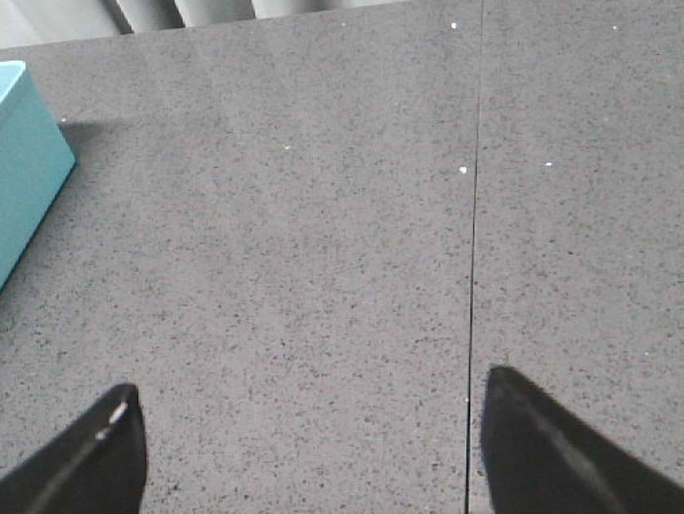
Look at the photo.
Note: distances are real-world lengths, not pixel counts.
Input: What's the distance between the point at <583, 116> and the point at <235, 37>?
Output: I get 34.8 centimeters.
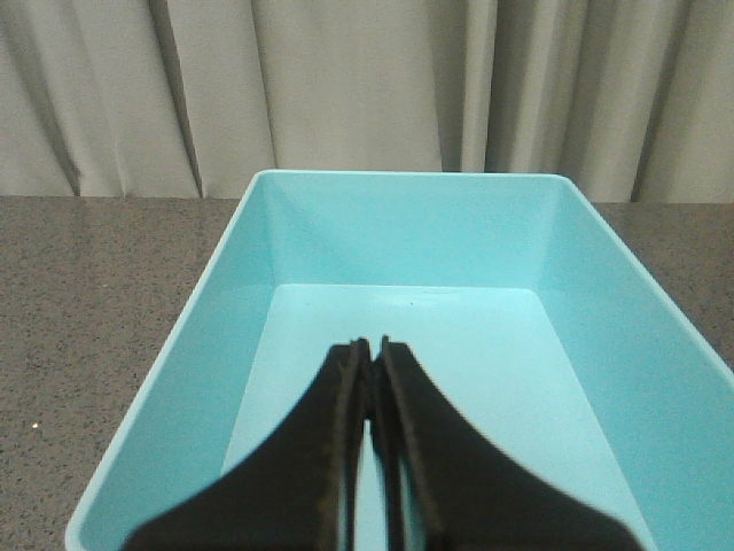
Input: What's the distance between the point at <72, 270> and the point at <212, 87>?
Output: I get 21.4 centimeters.
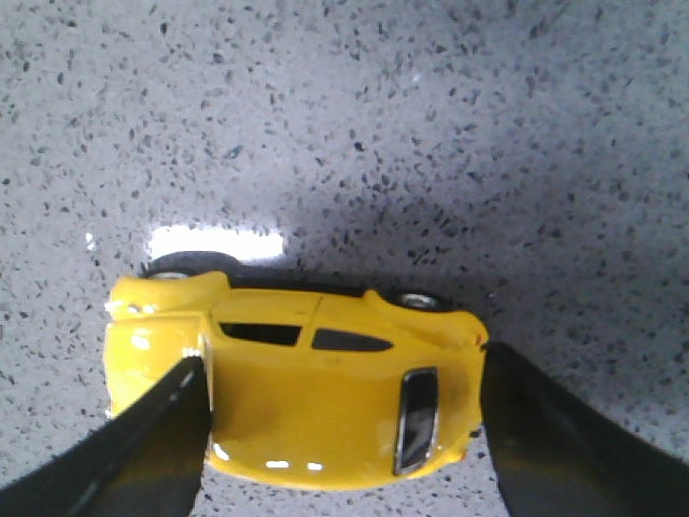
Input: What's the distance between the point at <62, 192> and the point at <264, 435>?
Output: I get 9.5 centimeters.
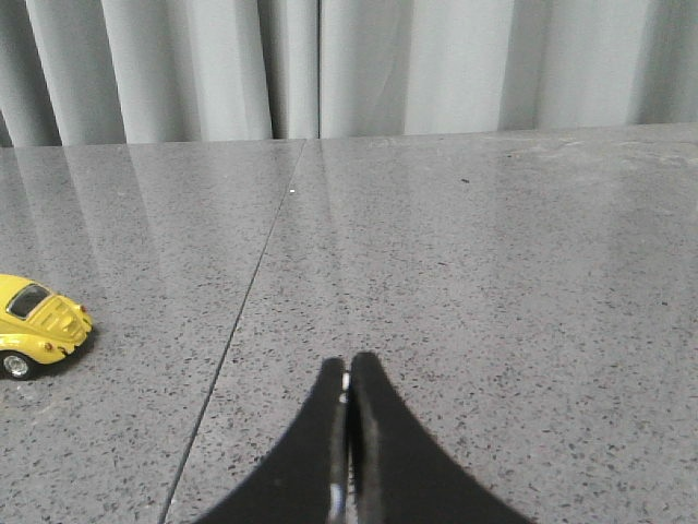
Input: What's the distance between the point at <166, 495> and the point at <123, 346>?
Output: I get 10.6 centimeters.
